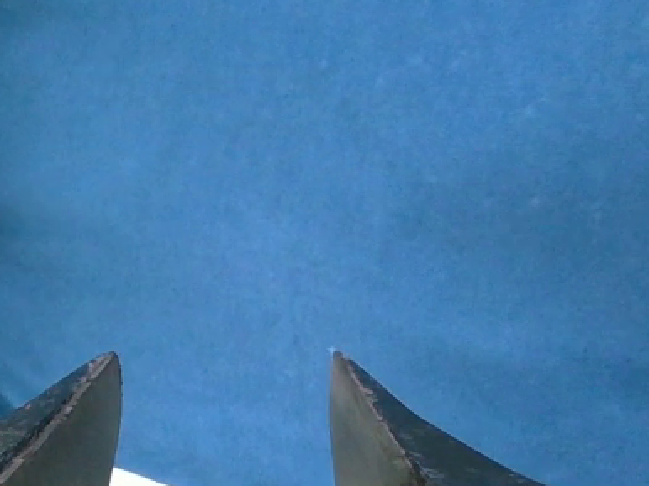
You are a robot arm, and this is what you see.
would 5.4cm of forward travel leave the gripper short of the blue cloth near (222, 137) Yes.
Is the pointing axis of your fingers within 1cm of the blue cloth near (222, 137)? No.
